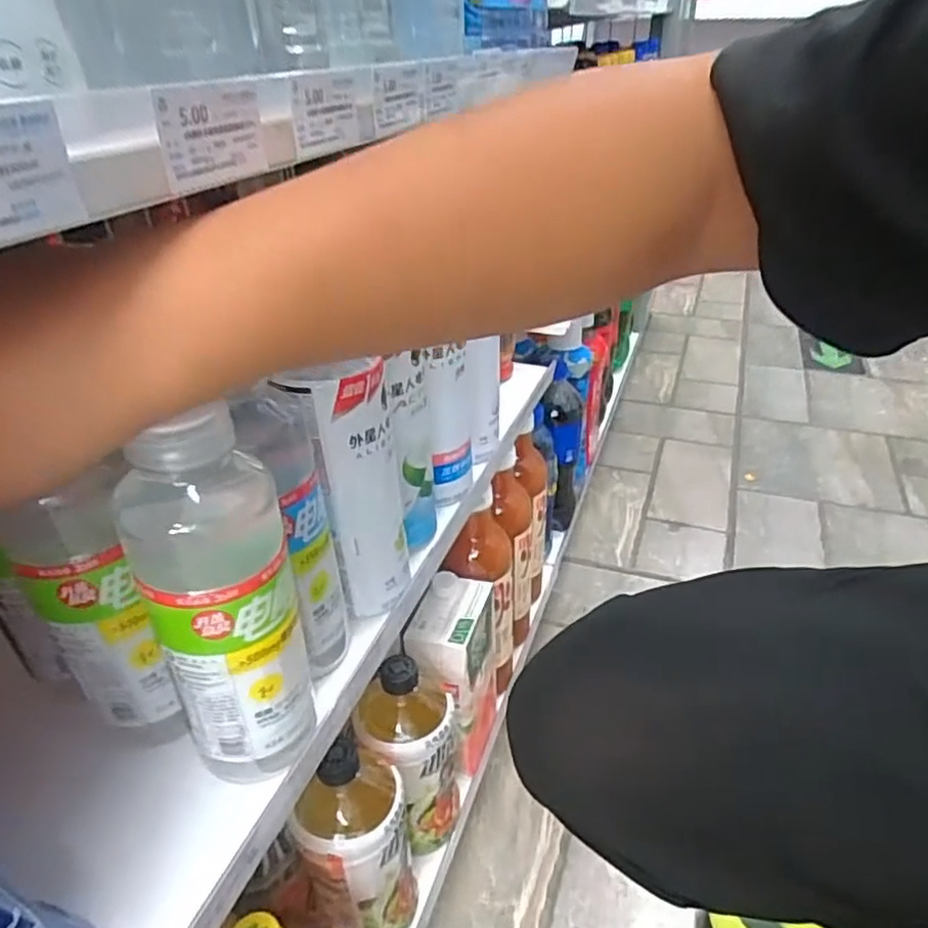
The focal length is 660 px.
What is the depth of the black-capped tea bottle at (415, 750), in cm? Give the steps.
Opposite edges: (377, 671), (453, 830)
Physical size ≈ 15.6 cm
Apparent size = √((453 - 377)² + (830 - 671)²) = 176 px
Depth = focal length × physical size / apparent size = 660 × 15.6 / 176 = 58.5 cm
